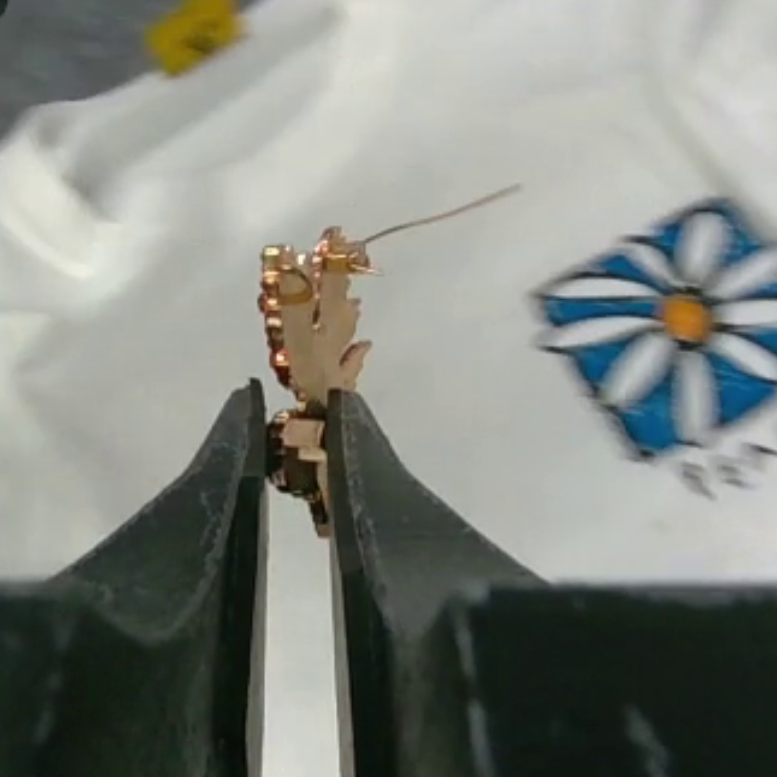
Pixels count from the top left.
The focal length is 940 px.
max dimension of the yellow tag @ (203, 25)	38 mm
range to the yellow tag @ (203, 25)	368 mm
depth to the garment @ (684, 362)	287 mm
